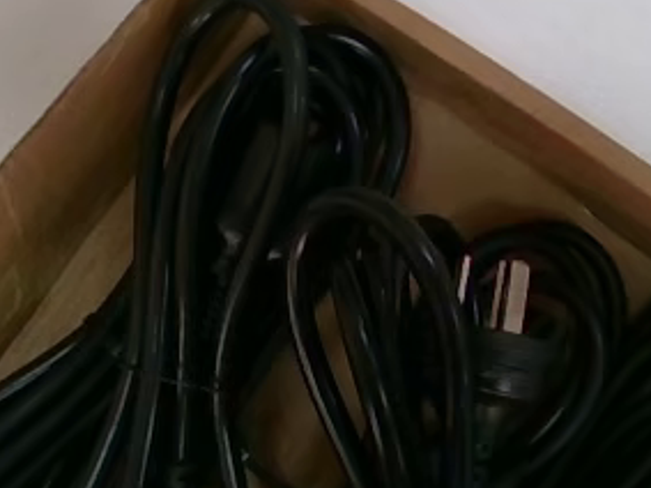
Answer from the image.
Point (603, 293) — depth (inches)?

9.8 inches.

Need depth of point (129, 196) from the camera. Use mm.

Roughly 273 millimeters.

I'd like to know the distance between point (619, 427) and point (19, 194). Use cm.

~17.0 centimeters

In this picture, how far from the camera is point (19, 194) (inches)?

The camera is 9.3 inches from point (19, 194).

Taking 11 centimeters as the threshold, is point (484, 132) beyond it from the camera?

yes

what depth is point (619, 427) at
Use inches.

Estimated at 9.5 inches.

